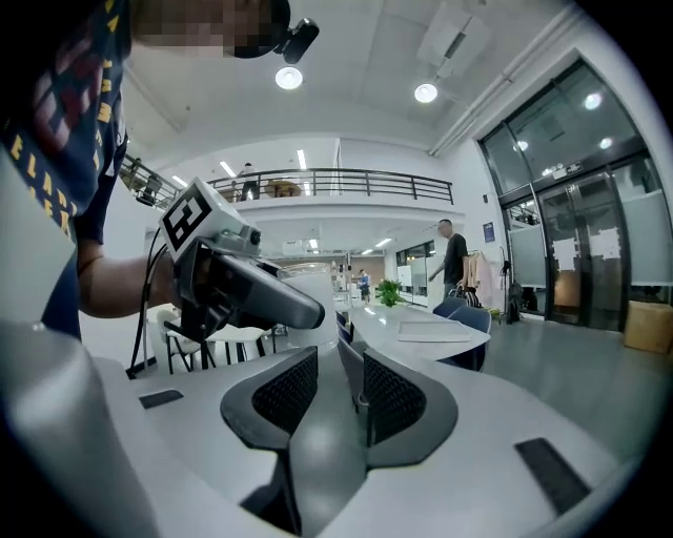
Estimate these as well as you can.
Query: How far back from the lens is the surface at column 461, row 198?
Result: 355 centimeters
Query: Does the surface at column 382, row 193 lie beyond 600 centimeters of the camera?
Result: nope
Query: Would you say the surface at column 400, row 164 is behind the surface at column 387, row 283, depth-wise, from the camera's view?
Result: yep
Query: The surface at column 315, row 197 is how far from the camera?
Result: 311 centimeters
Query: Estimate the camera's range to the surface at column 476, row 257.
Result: 288 centimeters
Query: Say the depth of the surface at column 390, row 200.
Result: 331 centimeters
